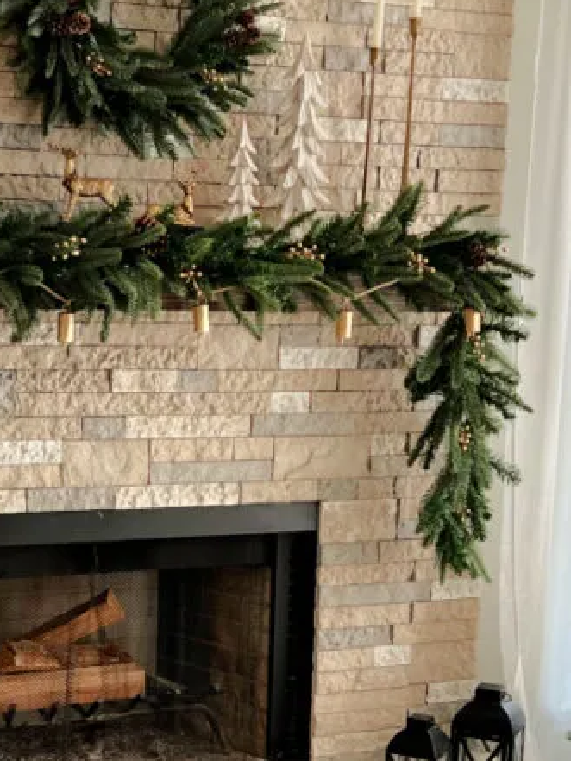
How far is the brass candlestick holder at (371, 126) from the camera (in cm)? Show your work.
Edges: (375, 46), (365, 207)
Physical size ≈ 33.1 cm
Apparent size = √((375 - 365)² + (207 - 46)²) = 161 px
Focal length ≈ 1440 px
Depth = focal length × physical size / apparent size = 1440 × 33.1 / 161 = 296.0 cm
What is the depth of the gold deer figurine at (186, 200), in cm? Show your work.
Edges: (186, 177), (185, 225)
Physical size ≈ 9.4 cm
Apparent size = √((186 - 185)² + (225 - 177)²) = 48 px
Depth = focal length × physical size / apparent size = 1440 × 9.4 / 48 = 282.0 cm
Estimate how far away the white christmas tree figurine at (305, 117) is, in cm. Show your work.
Edges: (304, 39), (304, 213)
Physical size ≈ 35.2 cm
Apparent size = 213 - 39 = 174 px
Depth = focal length × physical size / apparent size = 1440 × 35.2 / 174 = 291.3 cm
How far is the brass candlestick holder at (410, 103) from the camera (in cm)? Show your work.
Edges: (415, 16), (405, 189)
Physical size ≈ 35.6 cm
Apparent size = √((415 - 405)² + (189 - 16)²) = 173 px
Depth = focal length × physical size / apparent size = 1440 × 35.6 / 173 = 296.3 cm
